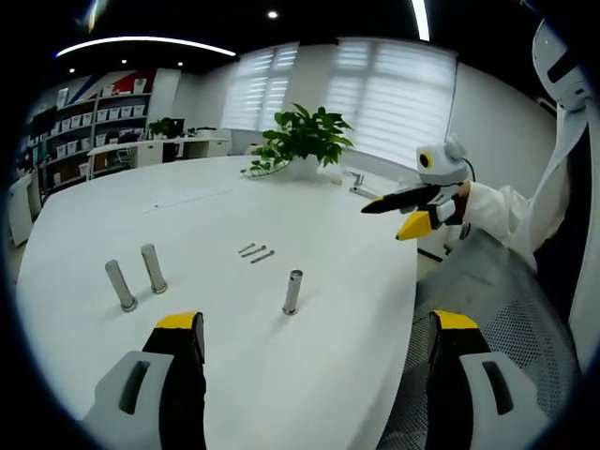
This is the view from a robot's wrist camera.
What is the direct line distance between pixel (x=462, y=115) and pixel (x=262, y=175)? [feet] The distance is about 7.8 ft.
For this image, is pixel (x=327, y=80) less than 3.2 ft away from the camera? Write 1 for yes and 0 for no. 0
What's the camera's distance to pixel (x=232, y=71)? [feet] Somewhere near 9.9 ft.
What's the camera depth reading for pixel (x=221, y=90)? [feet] Its depth is about 10.7 ft.
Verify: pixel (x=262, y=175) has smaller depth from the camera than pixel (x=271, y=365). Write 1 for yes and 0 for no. 0
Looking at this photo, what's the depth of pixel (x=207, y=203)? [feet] I'd say 1.5 ft.
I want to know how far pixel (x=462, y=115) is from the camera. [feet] It's roughly 5.1 ft from the lens.
